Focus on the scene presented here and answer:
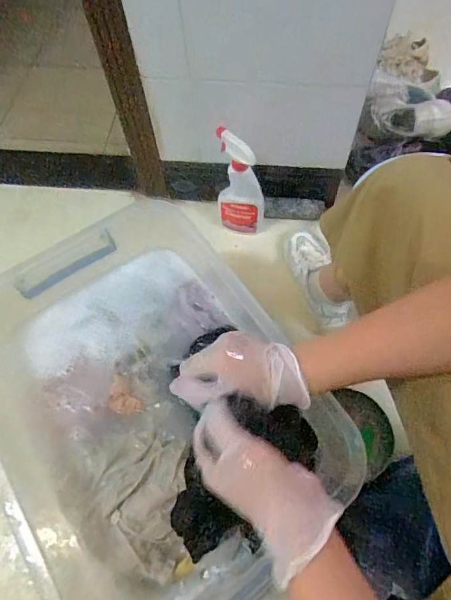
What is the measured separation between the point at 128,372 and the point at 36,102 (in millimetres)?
756

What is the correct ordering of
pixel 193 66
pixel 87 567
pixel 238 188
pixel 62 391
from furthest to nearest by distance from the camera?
pixel 238 188 > pixel 193 66 > pixel 62 391 > pixel 87 567

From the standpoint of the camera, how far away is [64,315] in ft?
2.139

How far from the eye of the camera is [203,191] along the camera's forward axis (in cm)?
96.3

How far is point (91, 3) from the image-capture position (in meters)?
0.591

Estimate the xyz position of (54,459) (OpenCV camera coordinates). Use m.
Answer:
(-0.218, 0.201, 0.568)

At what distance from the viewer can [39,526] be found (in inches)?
20.87

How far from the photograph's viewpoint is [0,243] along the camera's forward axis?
967 millimetres

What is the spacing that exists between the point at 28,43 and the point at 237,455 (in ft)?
2.979

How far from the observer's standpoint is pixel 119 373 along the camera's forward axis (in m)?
0.619

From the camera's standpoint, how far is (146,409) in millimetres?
596

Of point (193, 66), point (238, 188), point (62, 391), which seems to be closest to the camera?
point (62, 391)

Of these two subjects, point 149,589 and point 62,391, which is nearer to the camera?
point 149,589

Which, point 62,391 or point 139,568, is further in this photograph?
point 62,391

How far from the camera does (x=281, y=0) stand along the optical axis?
57.8 cm

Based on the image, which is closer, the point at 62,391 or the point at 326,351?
the point at 326,351

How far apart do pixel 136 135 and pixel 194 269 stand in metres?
0.348

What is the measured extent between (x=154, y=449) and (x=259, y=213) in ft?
1.717

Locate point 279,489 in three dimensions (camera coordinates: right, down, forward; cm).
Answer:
(4.2, 14.3, 33.1)

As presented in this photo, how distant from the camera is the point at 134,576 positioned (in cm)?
51.8

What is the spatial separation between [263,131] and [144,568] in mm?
722

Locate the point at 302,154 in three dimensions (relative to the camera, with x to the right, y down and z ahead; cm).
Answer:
(16.3, -30.7, 85.1)

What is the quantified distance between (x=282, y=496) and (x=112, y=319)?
0.405 meters
